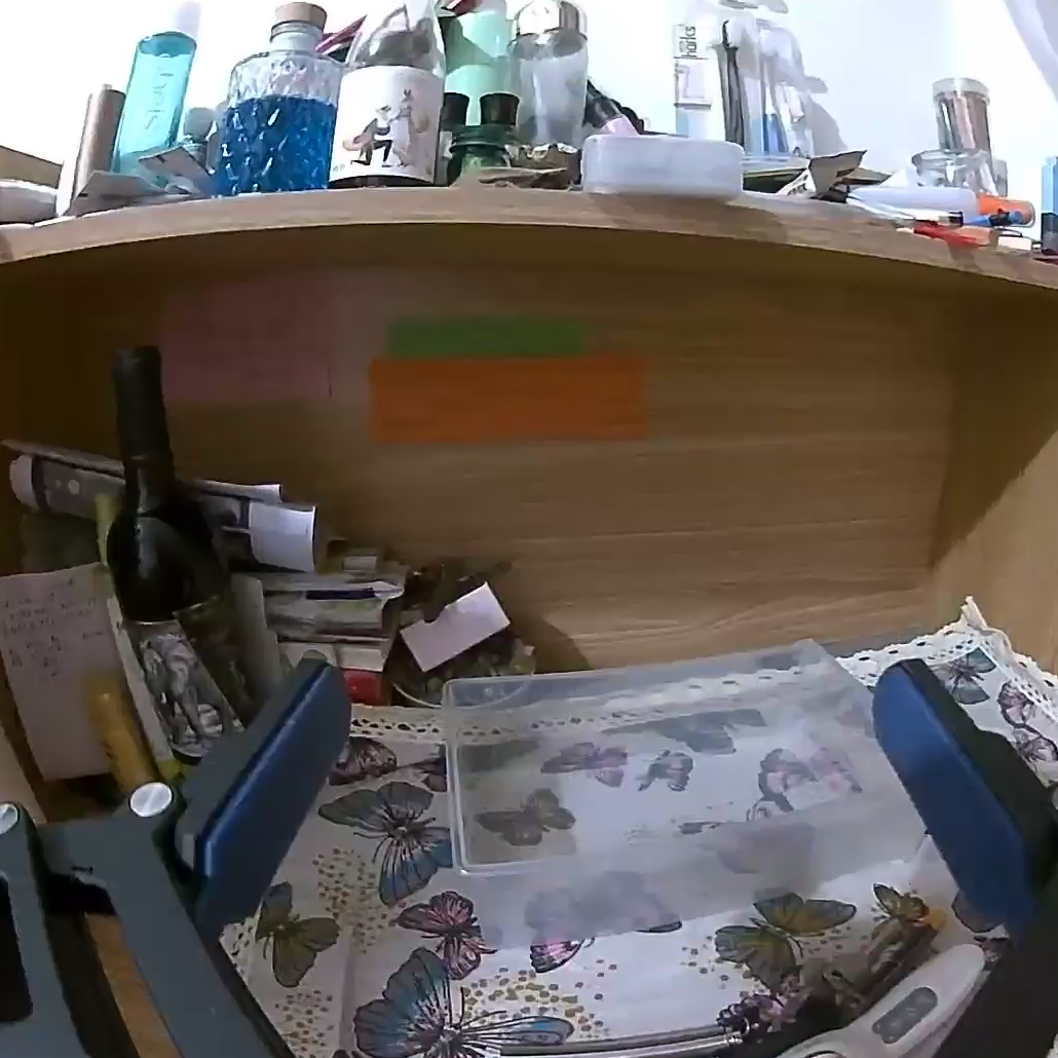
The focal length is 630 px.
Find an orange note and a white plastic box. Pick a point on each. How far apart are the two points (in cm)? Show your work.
Orange note: at (552, 394), depth ≈ 47.2 cm
White plastic box: at (638, 798), depth ≈ 37.3 cm
Difference across the image ≈ 27.7 cm
Depth difference = 47.2 − 37.3 = 9.9 cm
Total distance = √(difference across the image² + depth difference²) = √(27.7² + 9.9²) = 29.4 cm
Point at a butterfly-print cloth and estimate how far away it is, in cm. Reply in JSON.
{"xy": [398, 1011], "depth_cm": 20.3}
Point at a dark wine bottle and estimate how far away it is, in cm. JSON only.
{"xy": [169, 575], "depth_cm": 26.0}
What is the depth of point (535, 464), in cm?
48.4
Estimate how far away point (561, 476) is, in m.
0.490
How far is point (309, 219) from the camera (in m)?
0.212
